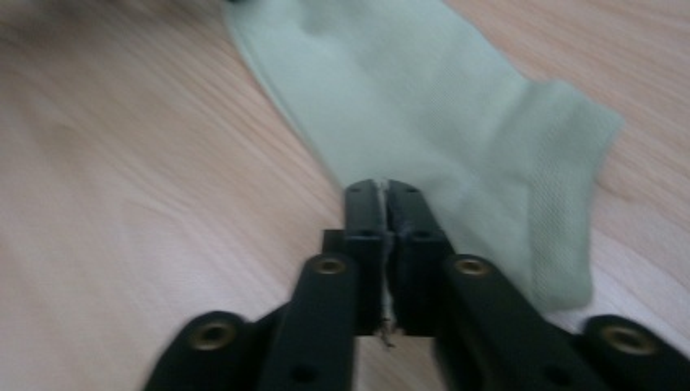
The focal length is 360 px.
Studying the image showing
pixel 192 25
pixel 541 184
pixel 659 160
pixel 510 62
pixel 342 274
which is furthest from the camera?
pixel 192 25

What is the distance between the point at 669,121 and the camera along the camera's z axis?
134mm

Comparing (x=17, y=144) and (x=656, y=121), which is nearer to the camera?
(x=656, y=121)

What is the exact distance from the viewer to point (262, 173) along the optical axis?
14.6cm

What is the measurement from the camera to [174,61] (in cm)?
17.1

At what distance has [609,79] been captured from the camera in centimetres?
14.3

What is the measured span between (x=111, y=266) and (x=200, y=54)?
104 mm

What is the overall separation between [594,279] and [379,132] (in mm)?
87

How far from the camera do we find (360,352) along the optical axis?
0.389 feet

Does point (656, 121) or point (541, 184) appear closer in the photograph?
point (541, 184)

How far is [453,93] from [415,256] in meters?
0.092

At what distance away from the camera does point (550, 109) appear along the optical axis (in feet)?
0.420

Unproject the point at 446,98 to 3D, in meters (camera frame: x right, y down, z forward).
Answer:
(0.042, -0.040, 0.145)

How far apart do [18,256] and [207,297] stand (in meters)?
0.087

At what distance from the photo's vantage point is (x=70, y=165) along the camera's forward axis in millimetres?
158

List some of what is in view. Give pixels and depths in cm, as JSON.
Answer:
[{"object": "ribbed cuff", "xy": [560, 186], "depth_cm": 10.8}]

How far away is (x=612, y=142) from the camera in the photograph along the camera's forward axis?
0.134 m

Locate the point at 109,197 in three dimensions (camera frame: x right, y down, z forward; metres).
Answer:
(-0.100, 0.001, 0.150)
